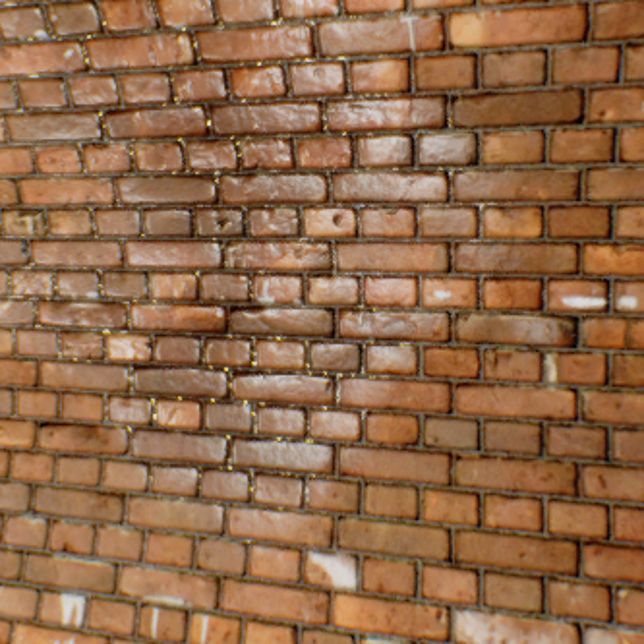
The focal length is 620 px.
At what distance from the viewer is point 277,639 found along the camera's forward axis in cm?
181

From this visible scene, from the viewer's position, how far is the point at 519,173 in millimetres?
1433

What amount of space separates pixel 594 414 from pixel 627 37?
2.97 ft

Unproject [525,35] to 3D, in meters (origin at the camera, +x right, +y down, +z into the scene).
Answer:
(0.46, -0.64, 1.28)

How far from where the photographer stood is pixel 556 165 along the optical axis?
1.40 metres

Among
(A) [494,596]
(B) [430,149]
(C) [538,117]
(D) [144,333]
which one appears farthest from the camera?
(D) [144,333]

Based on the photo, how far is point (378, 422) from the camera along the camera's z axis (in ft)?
5.66

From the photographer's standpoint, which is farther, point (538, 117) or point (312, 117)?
point (312, 117)

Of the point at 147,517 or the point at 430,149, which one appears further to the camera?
the point at 147,517

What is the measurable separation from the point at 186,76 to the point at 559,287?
3.57ft

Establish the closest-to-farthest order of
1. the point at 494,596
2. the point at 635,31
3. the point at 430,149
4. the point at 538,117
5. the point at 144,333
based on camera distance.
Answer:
the point at 635,31, the point at 538,117, the point at 430,149, the point at 494,596, the point at 144,333

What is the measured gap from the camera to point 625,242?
143 centimetres

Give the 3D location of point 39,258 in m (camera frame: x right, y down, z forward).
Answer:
(-0.84, -0.21, 1.91)

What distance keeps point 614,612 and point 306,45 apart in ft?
5.10

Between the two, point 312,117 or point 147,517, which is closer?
point 312,117

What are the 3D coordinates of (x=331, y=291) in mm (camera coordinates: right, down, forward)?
(32, -95, 1681)

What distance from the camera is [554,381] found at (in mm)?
1575

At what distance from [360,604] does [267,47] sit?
1.45 m

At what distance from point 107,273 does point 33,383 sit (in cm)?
44

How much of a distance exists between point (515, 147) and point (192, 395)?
1131mm

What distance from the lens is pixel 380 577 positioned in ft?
5.71

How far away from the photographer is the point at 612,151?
4.44 feet

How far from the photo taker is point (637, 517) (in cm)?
156
